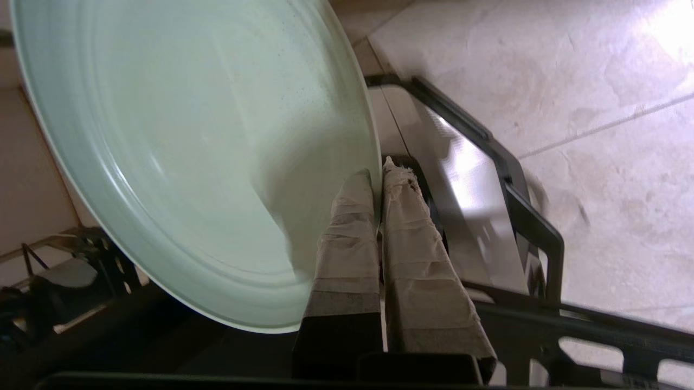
**Question:** Answer this for the image: the spot at pixel 509,242 closer to the camera than the spot at pixel 253,112? Write 1 for yes and 0 for no.
**Answer:** 0

**Question:** I want to know how far the spot at pixel 542,169 is from the camera. In cm, please.
**Answer:** Approximately 59.8cm.

**Question:** checking depth order, the spot at pixel 104,60 or the spot at pixel 661,291 nearer the camera?
**Answer:** The spot at pixel 104,60.

**Question:** So how far away from us is the spot at pixel 658,294 in this picture? In cm, please.
**Answer:** Approximately 58.1cm.

**Question:** how far away is the spot at pixel 533,60 from the camera in this shot
In cm, please.
**Answer:** Approximately 54.5cm.

